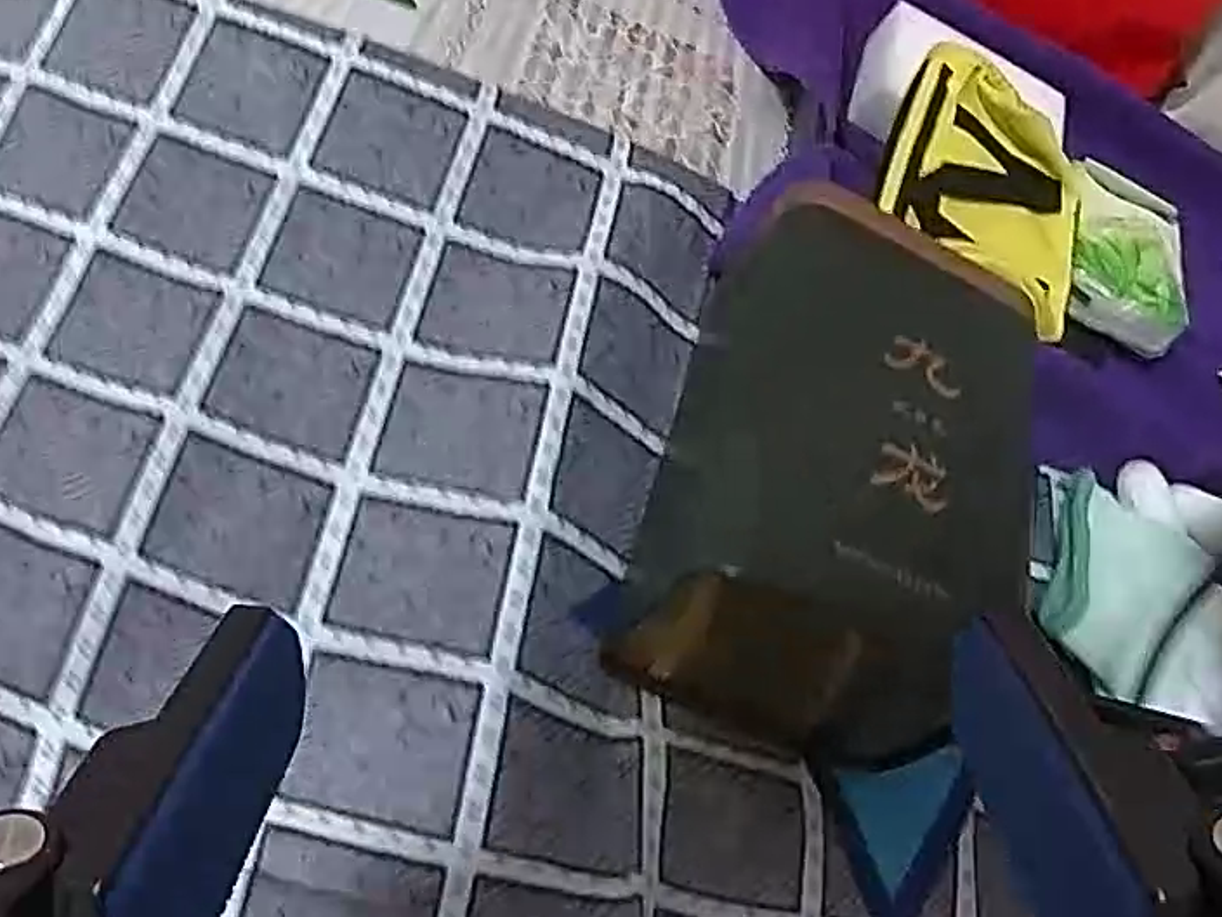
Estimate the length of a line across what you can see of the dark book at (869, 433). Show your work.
Physical size ~ 13.1 cm
Opposite edges: (772, 743), (930, 243)
Apparent size = sqrt((930 - 772)**2 + (743 - 243)**2) = 524 px
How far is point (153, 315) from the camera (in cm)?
24.3
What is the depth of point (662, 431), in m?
0.28
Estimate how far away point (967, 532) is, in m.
0.22
